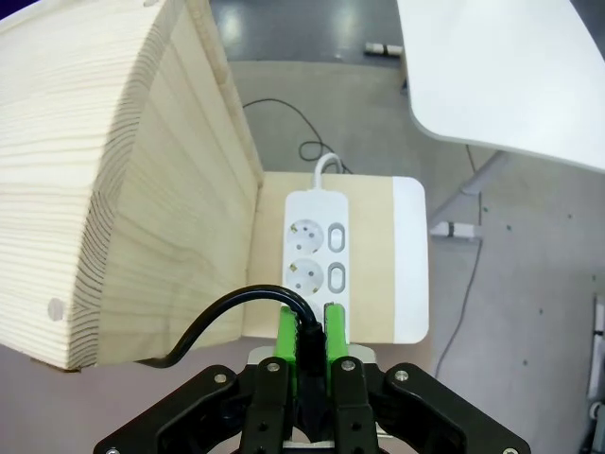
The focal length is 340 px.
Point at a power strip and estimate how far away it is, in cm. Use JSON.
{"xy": [316, 222], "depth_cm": 35.8}
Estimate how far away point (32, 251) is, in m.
0.098
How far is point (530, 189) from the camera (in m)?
1.376
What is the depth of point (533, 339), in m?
1.201
